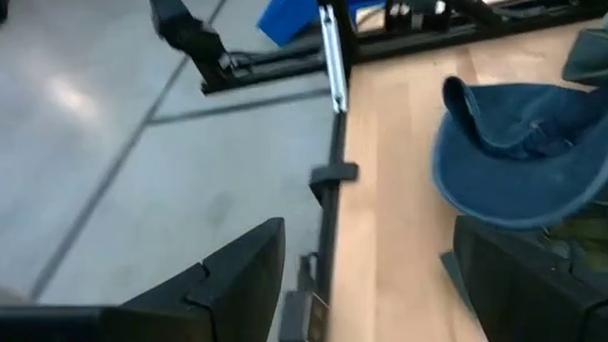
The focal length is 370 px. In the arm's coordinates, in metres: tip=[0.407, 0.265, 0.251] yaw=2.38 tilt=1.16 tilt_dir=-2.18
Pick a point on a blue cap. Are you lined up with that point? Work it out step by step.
Blue cap: at (532, 155)
Going straight down, the gripper lands: below the picture
Offset right in the picture: about 0.129 m
Offset up in the picture: about 0.213 m
Picture right, in the arm's axes = (cos(yaw), sin(yaw)) = (cos(2.38), sin(2.38)) = (-0.724, 0.690)
Picture up, in the arm's axes = (-sin(yaw), cos(yaw)) = (-0.690, -0.724)
Move = offset right * picture right + offset up * picture up = 0.129 * (-0.724, 0.690) + 0.213 * (-0.690, -0.724) = (-0.240, -0.065) m
Target = tip + move = (0.407, 0.265) + (-0.240, -0.065) = (0.167, 0.200) m
Length of the move = sqrt((-0.240)^2 + (-0.065)^2) = 0.249 m
Lined up (within 0.02 m)? 0.249 >= 0.02, so no
